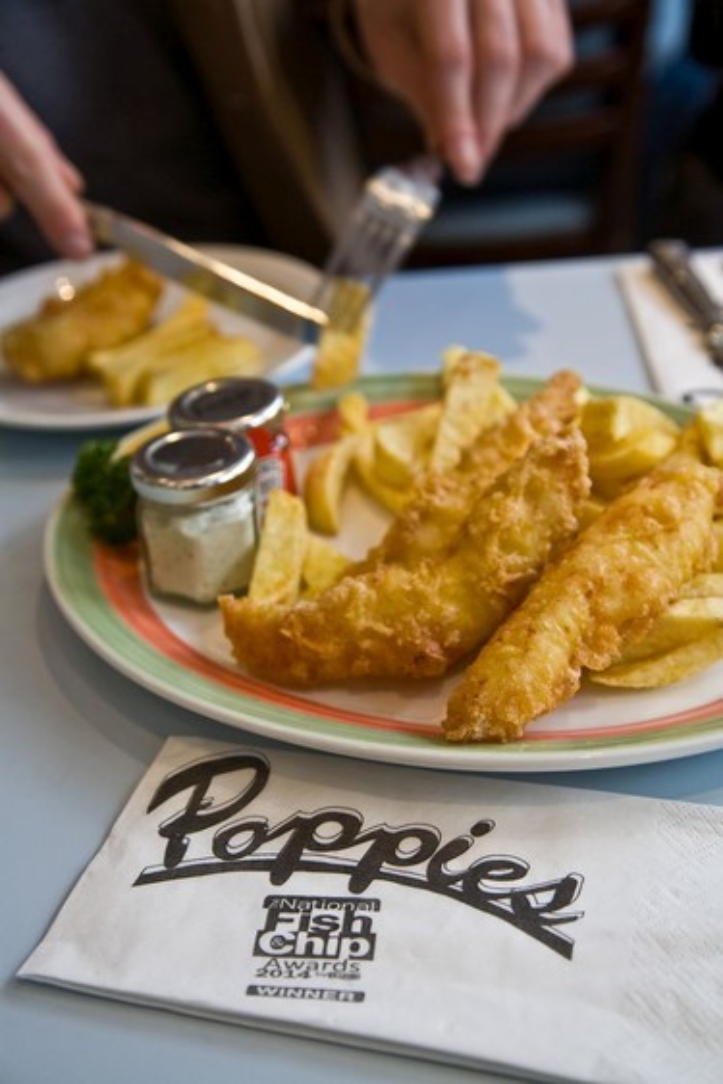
**The silver fork at column 376, row 238: how wide? (Unit: cm) Return JSON.**
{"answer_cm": 3}

**real length of the glass jar of ketchup at column 245, row 419? (Unit: cm) Return JSON.**
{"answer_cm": 5}

**depth of the glass jar of tartar sauce at column 197, row 512
(Unit: cm) Return JSON.**
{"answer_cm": 57}

**Any idea how wide the glass jar of tartar sauce at column 197, row 512 is? (Unit: cm) Return JSON.**
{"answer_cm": 4}

**Looking at this picture, how long is the glass jar of tartar sauce at column 197, row 512? (Unit: cm) Return JSON.**
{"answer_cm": 6}

**Roughly how long would you say the metal jar lid at column 193, row 465 is? (Unit: cm) Return JSON.**
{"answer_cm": 4}

